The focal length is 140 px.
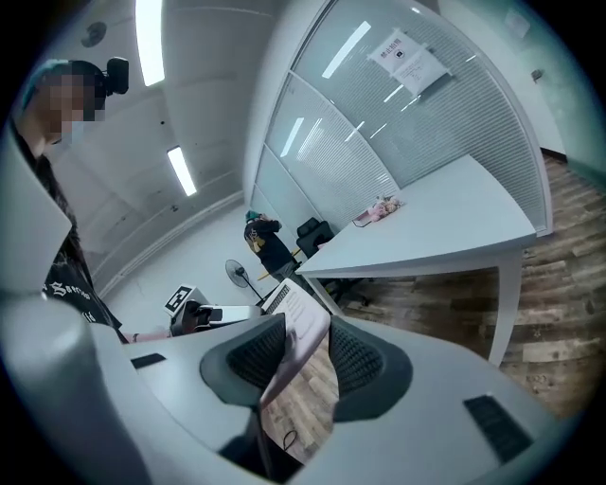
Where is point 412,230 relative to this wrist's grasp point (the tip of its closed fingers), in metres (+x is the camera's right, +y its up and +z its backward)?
(0.352, 0.098, -0.286)

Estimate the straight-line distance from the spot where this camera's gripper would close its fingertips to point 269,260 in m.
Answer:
1.525

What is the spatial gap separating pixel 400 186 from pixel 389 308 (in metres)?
1.074

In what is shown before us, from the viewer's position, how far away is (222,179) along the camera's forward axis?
3.344 meters

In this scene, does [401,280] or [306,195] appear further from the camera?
[306,195]

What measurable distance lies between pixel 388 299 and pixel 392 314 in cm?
18.2

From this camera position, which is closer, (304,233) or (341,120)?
(341,120)

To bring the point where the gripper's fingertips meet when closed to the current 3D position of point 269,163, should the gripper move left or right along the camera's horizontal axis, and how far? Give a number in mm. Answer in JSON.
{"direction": "left", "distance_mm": 587}

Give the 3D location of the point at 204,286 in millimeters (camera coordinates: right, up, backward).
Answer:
(-2706, -1142, -3354)

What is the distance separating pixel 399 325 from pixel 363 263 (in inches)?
34.00

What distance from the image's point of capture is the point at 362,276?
20.03 inches

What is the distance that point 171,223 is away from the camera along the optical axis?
3.170 meters

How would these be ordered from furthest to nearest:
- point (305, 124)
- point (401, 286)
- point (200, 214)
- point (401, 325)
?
1. point (200, 214)
2. point (305, 124)
3. point (401, 286)
4. point (401, 325)

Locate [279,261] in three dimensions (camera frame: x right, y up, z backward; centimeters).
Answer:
(-27.7, -19.5, -158.1)

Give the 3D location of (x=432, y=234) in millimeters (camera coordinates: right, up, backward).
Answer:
(335, 27, -301)

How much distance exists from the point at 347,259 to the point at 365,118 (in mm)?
1220

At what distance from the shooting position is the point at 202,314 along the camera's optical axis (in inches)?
7.41

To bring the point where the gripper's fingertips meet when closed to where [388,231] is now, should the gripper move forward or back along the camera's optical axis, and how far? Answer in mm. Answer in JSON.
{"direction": "forward", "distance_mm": 415}

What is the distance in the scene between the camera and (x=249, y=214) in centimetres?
163.3

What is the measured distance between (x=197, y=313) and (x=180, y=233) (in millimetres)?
4403

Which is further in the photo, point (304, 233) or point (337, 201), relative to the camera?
point (304, 233)

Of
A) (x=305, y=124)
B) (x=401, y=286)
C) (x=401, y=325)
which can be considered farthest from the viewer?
(x=305, y=124)

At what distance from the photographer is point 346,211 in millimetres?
1683

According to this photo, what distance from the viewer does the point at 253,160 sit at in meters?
2.436

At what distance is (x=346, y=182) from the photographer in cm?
144.6

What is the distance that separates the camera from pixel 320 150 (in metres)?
1.418

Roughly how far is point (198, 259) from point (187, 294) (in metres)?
4.253
